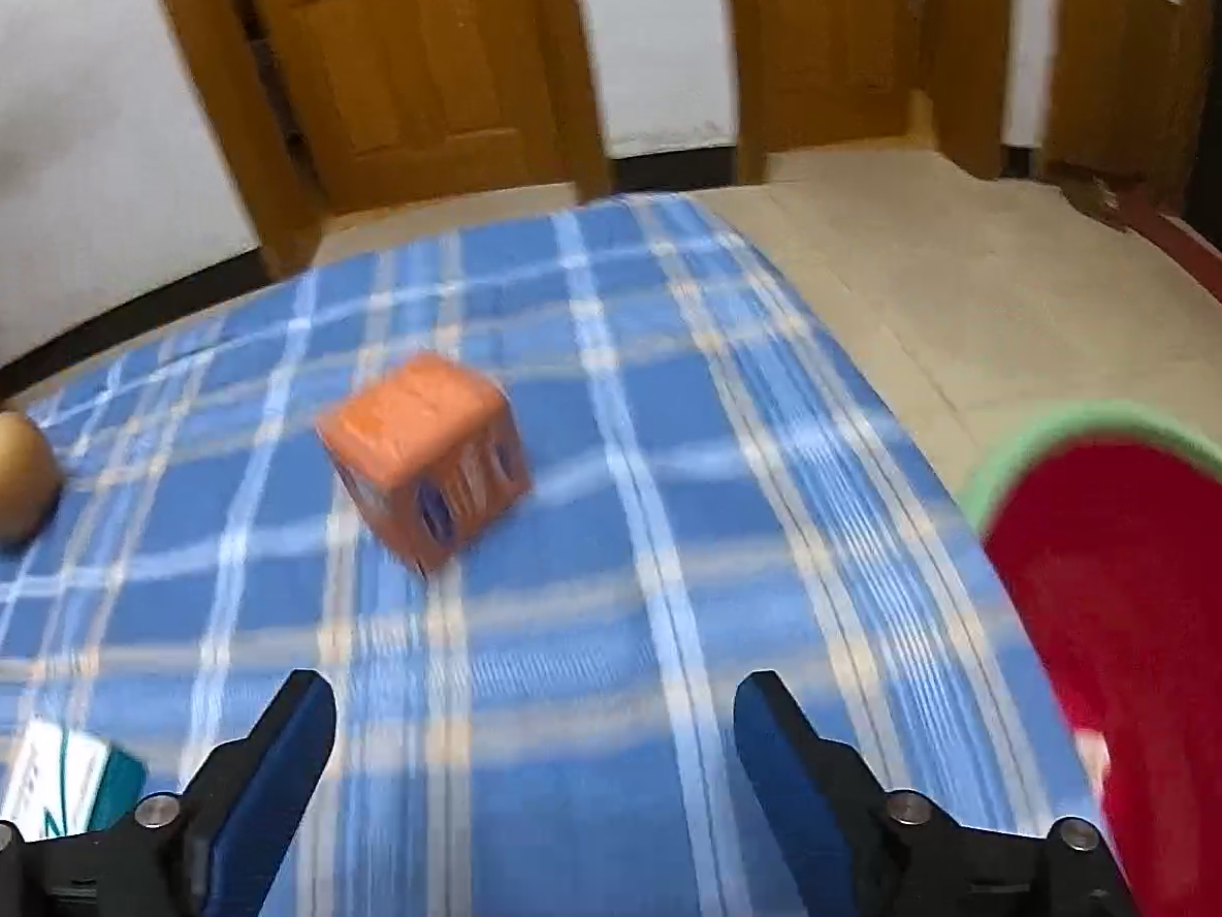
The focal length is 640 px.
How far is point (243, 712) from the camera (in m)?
0.18
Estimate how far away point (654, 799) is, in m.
0.14
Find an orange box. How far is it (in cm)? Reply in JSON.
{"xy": [426, 461], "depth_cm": 17.7}
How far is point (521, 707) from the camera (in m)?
0.17
